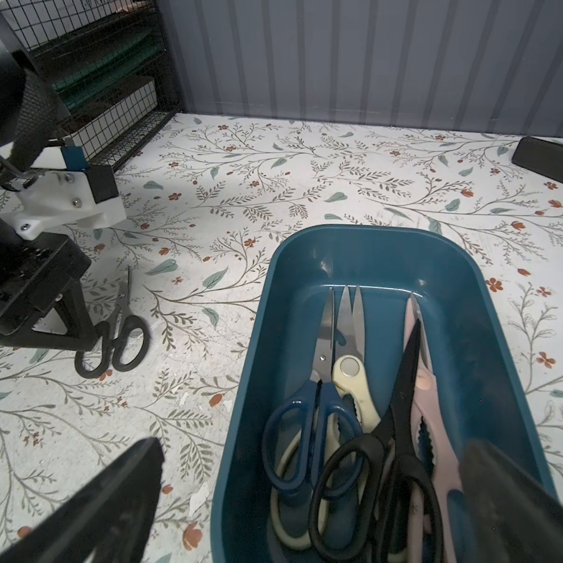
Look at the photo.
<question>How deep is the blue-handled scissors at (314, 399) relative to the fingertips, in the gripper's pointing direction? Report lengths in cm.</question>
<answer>10.4 cm</answer>
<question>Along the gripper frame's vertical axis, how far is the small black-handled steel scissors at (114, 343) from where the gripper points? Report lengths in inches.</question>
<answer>Down: 3.6 in</answer>
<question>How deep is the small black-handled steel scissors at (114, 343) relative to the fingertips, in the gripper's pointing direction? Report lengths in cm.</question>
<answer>16.7 cm</answer>
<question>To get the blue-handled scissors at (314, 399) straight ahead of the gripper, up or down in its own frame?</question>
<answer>Down</answer>
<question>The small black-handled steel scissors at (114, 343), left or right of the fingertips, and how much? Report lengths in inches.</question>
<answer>Left: 7.2 in</answer>
